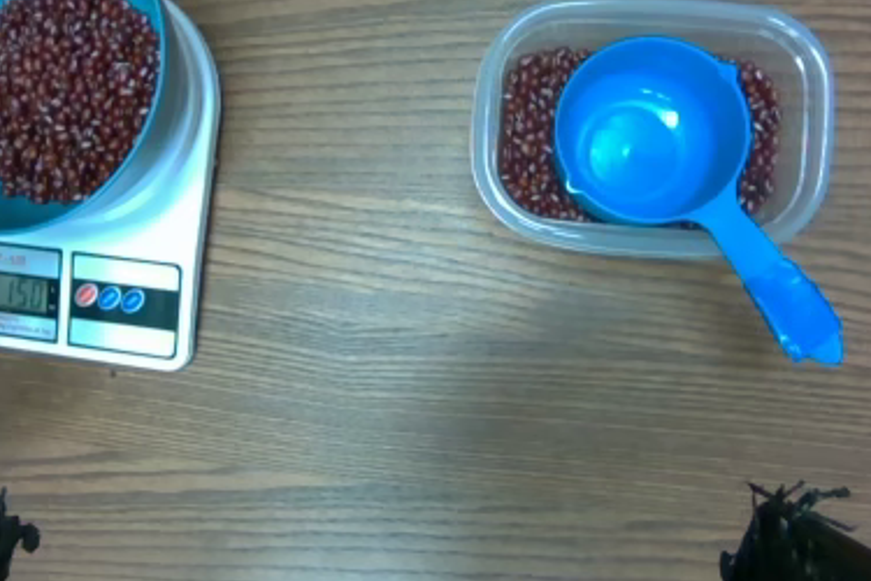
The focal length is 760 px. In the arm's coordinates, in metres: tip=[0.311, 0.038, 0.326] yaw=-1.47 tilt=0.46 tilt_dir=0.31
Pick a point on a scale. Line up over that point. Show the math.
Scale: pixel (75, 291)
Spot straight below the gripper: (439, 343)
Gap right in the image ≈ -0.210 m
Gap up in the image ≈ 0.027 m
Image right, in the arm's axes = (cos(yaw), sin(yaw)) = (cos(-1.47), sin(-1.47)) = (0.101, -0.995)
Image up, in the arm's axes = (-sin(yaw), cos(yaw)) = (0.995, 0.101)
Move = gap right · image right + gap up · image up = -0.210 · (0.101, -0.995) + 0.027 · (0.995, 0.101) = (0.006, 0.212) m
Target = tip + move = (0.311, 0.038) + (0.006, 0.212) = (0.317, 0.250) m
Length of the move = √(0.006² + 0.212²) = 0.212 m
Lined up before the move (within 0.02 m)? 0.212 ≥ 0.02, so no
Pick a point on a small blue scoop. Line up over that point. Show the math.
Small blue scoop: pixel (653, 115)
Spot straight below the gripper: (439, 343)
Gap right in the image ≈ 0.110 m
Gap up in the image ≈ 0.122 m
Image right, in the arm's axes = (cos(yaw), sin(yaw)) = (cos(-1.47), sin(-1.47)) = (0.101, -0.995)
Image up, in the arm's axes = (-sin(yaw), cos(yaw)) = (0.995, 0.101)
Move = gap right · image right + gap up · image up = 0.110 · (0.101, -0.995) + 0.122 · (0.995, 0.101) = (0.133, -0.097) m
Target = tip + move = (0.311, 0.038) + (0.133, -0.097) = (0.444, -0.059) m
Length of the move = √(0.133² + (-0.097)²) = 0.165 m
Lined up before the move (within 0.02 m)? 0.165 ≥ 0.02, so no
